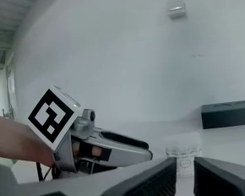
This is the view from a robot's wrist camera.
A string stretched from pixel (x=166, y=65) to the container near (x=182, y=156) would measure 489 mm.
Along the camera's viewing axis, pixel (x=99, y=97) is 898 mm out.
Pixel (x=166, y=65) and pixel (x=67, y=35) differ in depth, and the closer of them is pixel (x=166, y=65).
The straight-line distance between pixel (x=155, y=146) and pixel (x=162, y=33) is 537 mm.
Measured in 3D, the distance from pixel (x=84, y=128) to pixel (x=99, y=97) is 701 mm.
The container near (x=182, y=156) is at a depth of 206 mm.
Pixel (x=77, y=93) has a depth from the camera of 1042 mm.
